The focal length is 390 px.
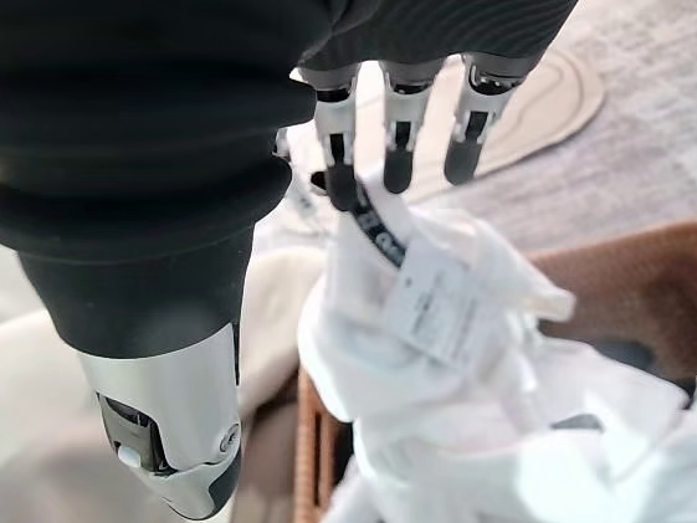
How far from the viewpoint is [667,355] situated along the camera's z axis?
369mm

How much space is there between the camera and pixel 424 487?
21.6 cm

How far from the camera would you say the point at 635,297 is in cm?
38.7

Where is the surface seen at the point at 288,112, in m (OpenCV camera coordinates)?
(-0.009, -0.024, 0.064)

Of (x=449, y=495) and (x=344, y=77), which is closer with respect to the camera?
(x=344, y=77)

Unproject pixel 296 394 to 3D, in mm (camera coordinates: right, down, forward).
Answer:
(-51, 132, 381)

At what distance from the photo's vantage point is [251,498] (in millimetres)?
322

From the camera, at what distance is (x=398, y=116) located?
140 millimetres

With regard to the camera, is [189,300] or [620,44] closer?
[189,300]

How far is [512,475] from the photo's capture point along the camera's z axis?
0.692ft

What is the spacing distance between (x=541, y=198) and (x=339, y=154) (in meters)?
0.656

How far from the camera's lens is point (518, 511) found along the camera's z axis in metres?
0.212

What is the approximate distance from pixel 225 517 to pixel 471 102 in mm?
345

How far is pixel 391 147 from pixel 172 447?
0.409 ft

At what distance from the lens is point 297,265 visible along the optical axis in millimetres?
467

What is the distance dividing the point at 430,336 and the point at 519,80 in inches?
4.57

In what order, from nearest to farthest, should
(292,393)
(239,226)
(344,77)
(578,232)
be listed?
(239,226) → (344,77) → (292,393) → (578,232)
